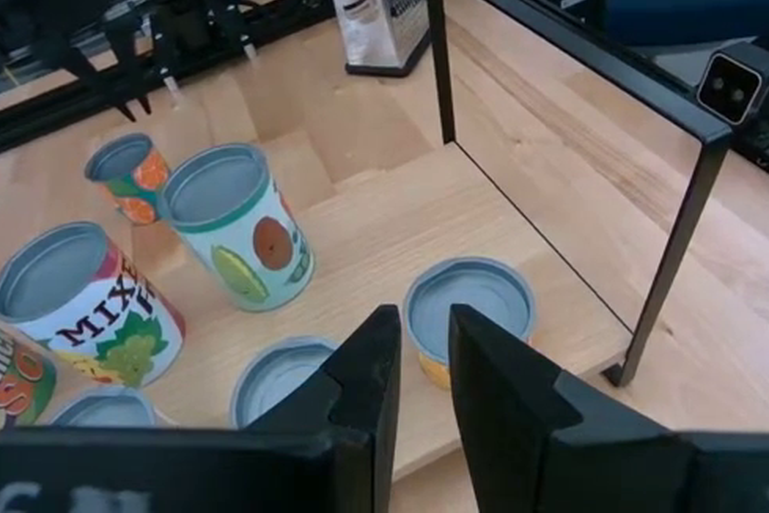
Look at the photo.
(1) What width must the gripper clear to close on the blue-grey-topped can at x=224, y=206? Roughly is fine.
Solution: About 2 in.
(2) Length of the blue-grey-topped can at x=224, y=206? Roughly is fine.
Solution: About 4 in.
